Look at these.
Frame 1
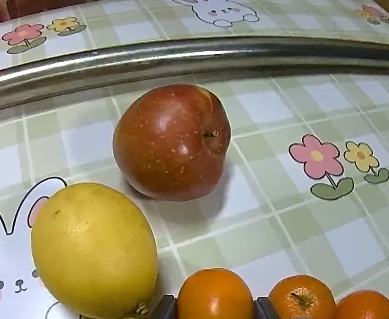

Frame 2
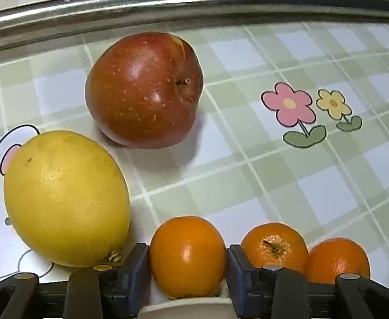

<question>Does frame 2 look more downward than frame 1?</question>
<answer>Yes</answer>
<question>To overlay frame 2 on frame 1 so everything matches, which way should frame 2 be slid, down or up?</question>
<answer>Down</answer>
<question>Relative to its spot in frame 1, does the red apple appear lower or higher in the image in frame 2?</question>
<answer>Higher</answer>
